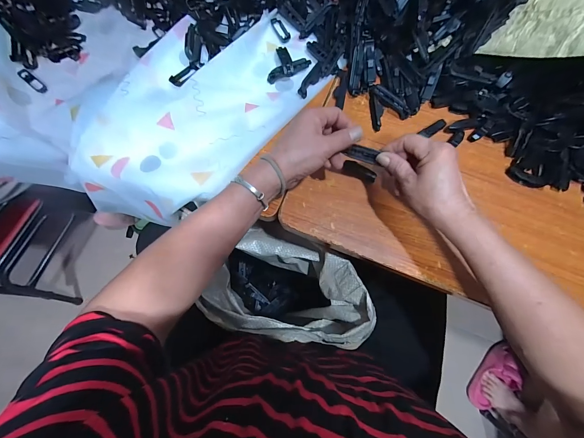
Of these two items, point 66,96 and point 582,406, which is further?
point 66,96

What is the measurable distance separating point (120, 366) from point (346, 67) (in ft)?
1.635

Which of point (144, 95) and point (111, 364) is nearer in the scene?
point (111, 364)

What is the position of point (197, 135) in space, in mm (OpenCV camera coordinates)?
(-148, -130, 423)

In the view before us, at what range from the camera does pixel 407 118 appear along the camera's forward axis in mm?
441

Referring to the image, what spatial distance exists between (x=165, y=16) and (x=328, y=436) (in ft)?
2.162

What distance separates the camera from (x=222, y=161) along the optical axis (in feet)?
1.356

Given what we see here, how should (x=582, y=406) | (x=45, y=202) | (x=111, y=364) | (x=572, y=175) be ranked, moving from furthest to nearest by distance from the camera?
(x=45, y=202), (x=572, y=175), (x=582, y=406), (x=111, y=364)

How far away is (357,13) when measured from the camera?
0.429 m

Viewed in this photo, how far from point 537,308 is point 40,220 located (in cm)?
102.6

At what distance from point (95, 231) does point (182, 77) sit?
2.741 ft

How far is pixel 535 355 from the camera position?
0.843 feet

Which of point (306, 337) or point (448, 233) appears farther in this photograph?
point (306, 337)

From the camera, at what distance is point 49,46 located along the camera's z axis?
46.9 centimetres

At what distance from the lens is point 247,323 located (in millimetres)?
449

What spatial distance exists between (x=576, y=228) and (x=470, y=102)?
0.240m

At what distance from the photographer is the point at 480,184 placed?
411 millimetres

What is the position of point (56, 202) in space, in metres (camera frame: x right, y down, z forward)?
(-0.650, -0.046, 0.748)

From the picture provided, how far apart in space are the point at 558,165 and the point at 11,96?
84.3 cm

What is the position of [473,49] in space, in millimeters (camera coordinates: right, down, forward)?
(266, -248, 396)

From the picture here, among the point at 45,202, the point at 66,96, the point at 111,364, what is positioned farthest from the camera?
the point at 45,202

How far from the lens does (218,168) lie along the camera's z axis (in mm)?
410

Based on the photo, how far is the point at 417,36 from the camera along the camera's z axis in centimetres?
40.8
